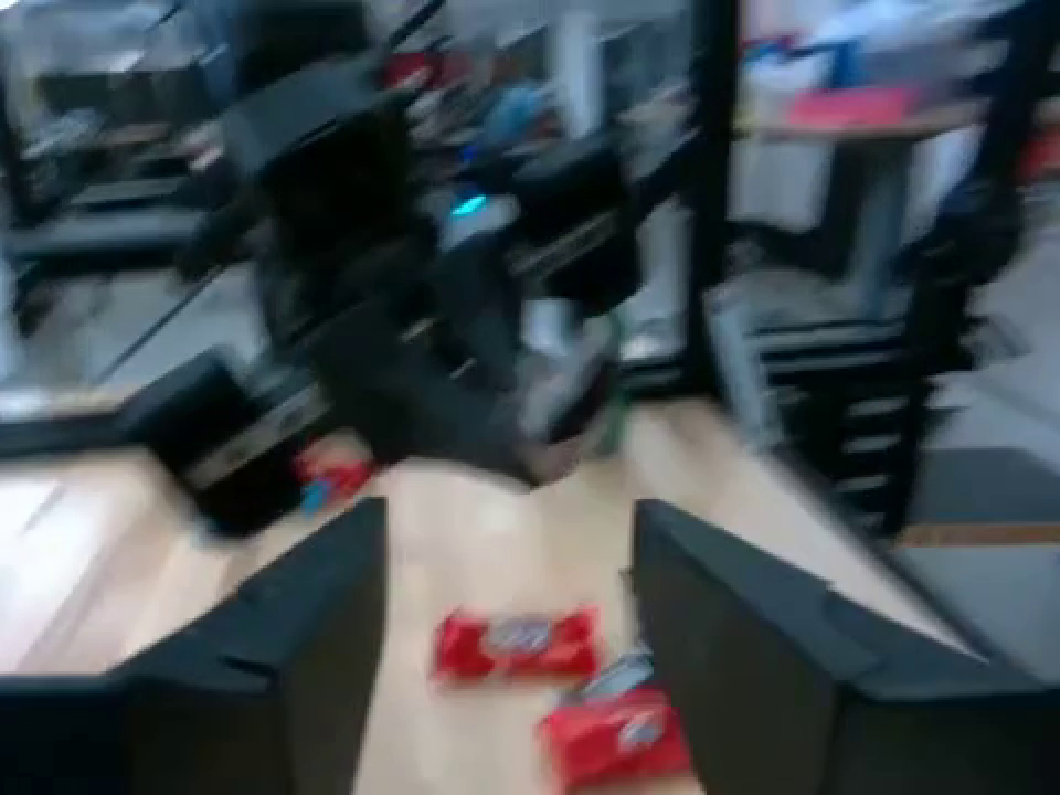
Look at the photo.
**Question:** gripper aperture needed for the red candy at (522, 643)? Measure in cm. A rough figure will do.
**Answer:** About 3cm across.

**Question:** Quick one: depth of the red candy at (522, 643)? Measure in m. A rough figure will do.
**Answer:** 0.37m from the camera.

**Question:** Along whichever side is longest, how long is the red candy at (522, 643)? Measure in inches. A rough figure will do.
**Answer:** Maybe 3in.

